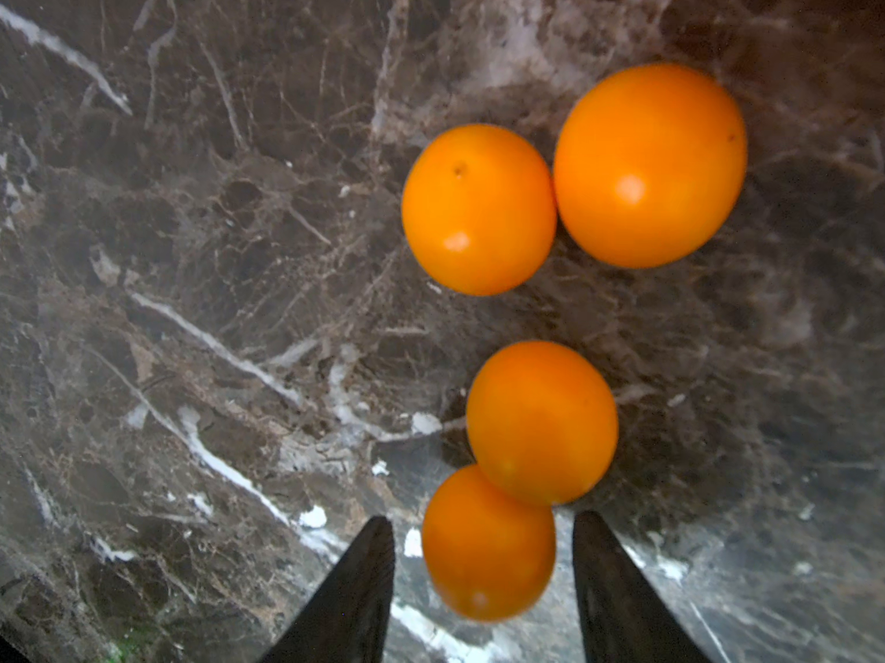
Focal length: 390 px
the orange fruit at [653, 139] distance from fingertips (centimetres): 8.8
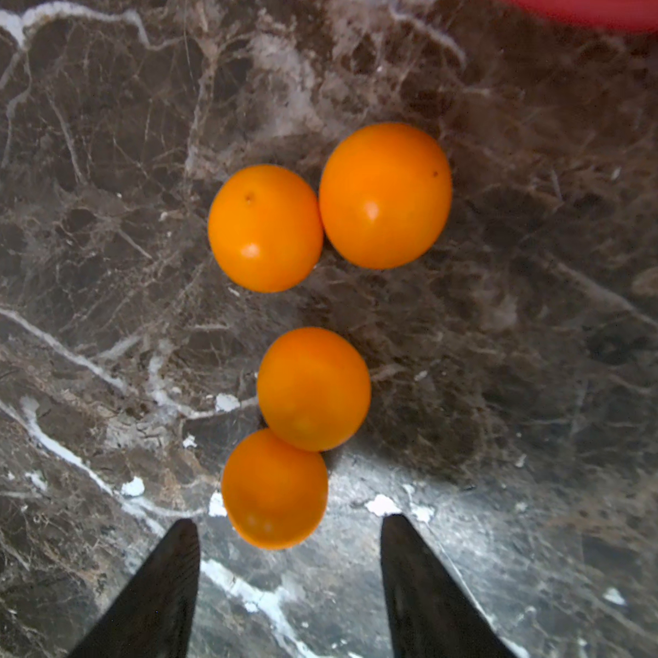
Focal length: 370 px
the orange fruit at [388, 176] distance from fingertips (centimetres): 8.6
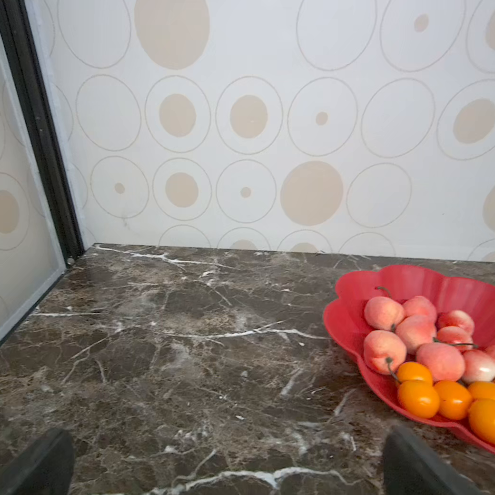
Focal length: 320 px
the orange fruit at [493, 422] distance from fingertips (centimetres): 28.8
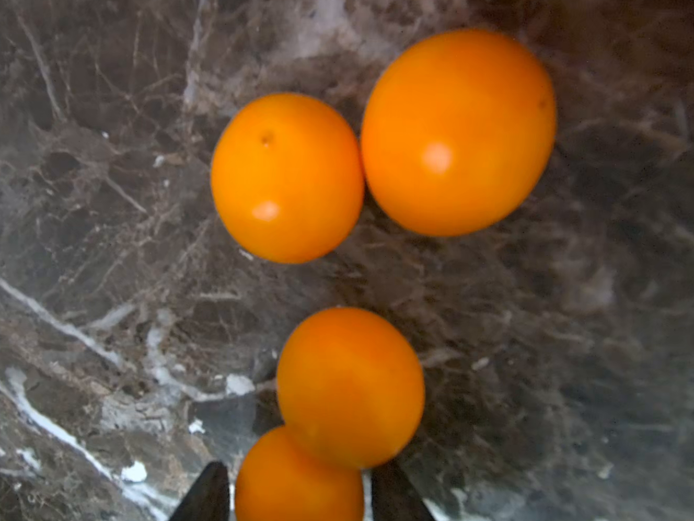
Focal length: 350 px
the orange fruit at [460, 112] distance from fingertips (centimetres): 8.9
